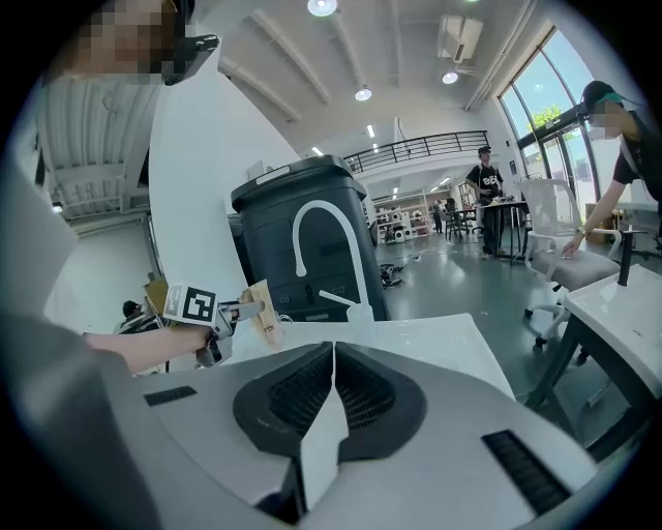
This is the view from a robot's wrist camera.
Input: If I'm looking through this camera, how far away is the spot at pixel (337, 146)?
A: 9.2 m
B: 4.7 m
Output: B
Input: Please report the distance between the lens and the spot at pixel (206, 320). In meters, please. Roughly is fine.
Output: 0.2 m.
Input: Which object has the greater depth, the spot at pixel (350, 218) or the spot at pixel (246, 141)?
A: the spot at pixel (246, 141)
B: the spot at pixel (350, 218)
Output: A
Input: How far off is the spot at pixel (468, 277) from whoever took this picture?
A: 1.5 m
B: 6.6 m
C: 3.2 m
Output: A
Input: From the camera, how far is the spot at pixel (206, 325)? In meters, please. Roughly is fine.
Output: 0.2 m.
